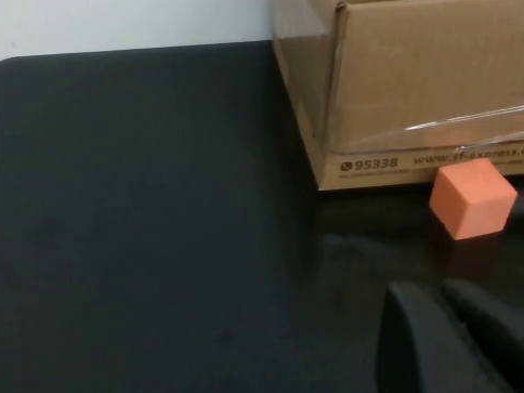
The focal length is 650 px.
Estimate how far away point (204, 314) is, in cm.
40.1
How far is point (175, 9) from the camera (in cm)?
63.0
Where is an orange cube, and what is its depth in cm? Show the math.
Pixel: (472, 200)
Edges: (465, 163), (481, 235)
Size in pixels = √((481 − 465)² + (235 − 163)²) = 74 px
Physical size ≈ 4.9 cm
Distance from the camera = focal length × physical size ÷ size in pixels = 650 × 4.9 ÷ 74 = 43.0 cm
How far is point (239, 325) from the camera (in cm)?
39.4
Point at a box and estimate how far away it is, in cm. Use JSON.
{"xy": [405, 79], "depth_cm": 41.1}
